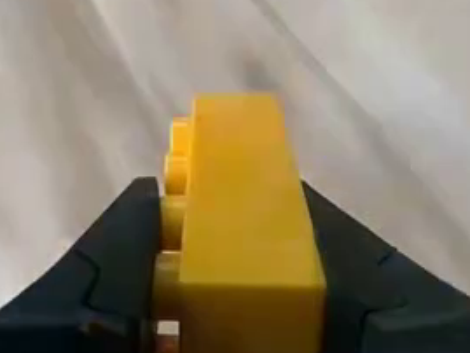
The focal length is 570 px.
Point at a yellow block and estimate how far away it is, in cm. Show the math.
Pixel: (250, 273)
Edge pixels: (182, 256), (318, 256)
Span in the image = 318 - 182 = 136 px
True span ~ 1.8 cm
Depth = focal length * true span / span in the image = 570 * 1.8 / 136 = 7.5 cm
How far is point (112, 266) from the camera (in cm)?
7.0
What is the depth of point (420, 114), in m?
0.267
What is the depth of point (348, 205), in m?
0.272
